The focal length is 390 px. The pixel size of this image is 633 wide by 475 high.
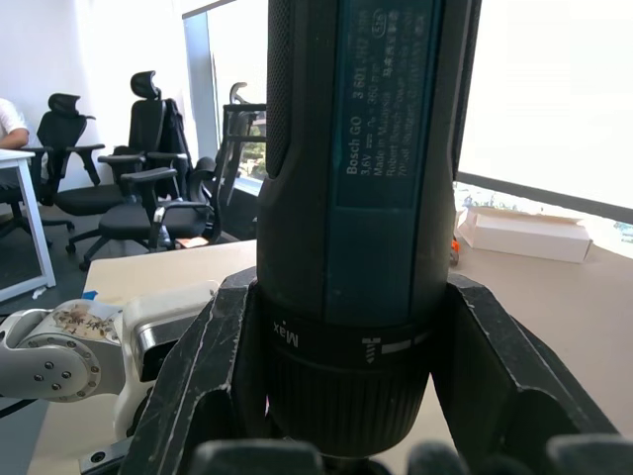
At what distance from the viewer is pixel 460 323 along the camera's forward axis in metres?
0.072

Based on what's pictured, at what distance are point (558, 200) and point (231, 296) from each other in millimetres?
929

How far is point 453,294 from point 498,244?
650 mm

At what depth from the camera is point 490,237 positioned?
66.1 centimetres

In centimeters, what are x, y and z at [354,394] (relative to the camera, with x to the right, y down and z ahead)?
(0.7, 3.0, 7.4)

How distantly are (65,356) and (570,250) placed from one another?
2.254 feet

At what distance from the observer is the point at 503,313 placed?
0.225 ft

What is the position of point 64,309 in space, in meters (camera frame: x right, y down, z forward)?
(-0.180, 0.052, 0.275)

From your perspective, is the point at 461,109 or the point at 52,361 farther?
the point at 52,361

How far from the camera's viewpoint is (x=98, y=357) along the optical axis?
0.263 m

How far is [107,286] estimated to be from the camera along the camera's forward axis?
52.9 cm

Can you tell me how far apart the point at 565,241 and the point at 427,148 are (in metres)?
0.673

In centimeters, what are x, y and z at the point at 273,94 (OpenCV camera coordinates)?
(-0.8, -2.4, 6.6)

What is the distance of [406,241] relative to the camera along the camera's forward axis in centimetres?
6.5

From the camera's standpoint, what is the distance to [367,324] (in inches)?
2.69

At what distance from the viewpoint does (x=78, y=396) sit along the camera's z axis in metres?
0.268

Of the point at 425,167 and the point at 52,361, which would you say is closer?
the point at 425,167

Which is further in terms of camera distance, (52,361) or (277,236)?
(52,361)

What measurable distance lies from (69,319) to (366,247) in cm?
27.8

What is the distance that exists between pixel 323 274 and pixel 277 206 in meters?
0.014

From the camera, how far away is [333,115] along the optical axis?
6.1 centimetres
